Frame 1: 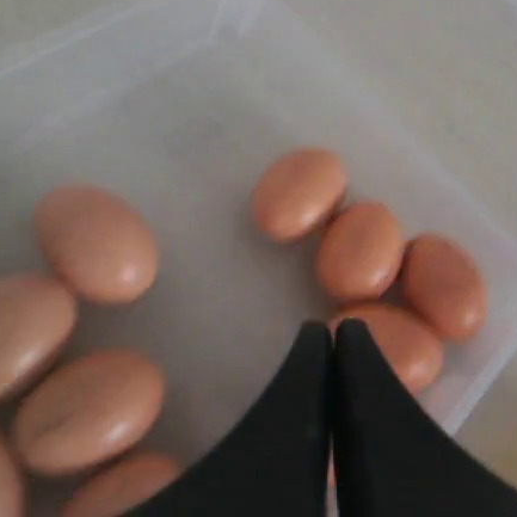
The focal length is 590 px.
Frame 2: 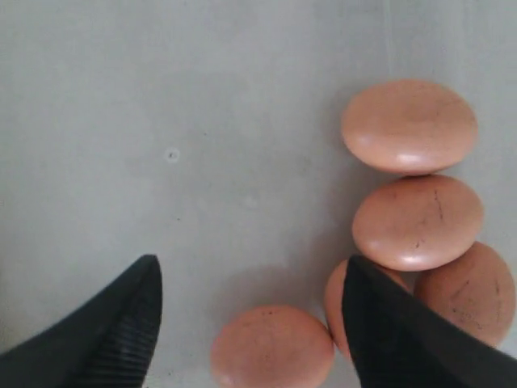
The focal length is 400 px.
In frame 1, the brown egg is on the left.
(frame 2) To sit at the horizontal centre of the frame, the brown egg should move left.
